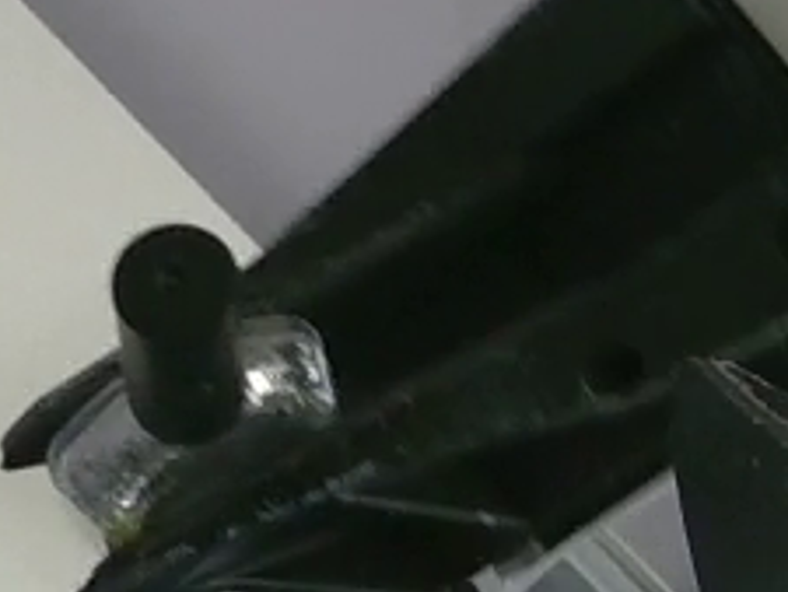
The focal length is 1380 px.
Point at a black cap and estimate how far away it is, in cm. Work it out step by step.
Pixel: (176, 267)
Edges: (121, 336), (233, 332)
Apparent span = sqrt((233 - 121)**2 + (336 - 332)**2) = 112 px
True span ~ 1.3 cm
Depth = focal length * true span / apparent span = 1380 * 1.3 / 112 = 16.0 cm
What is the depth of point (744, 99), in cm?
21.1
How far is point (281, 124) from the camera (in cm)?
93.8
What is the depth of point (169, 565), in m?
0.188
